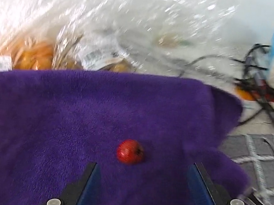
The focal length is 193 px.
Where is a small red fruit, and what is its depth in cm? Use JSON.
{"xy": [130, 151], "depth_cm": 16.3}
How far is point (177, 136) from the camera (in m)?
0.19
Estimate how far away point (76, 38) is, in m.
0.24
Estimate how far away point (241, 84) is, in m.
0.25
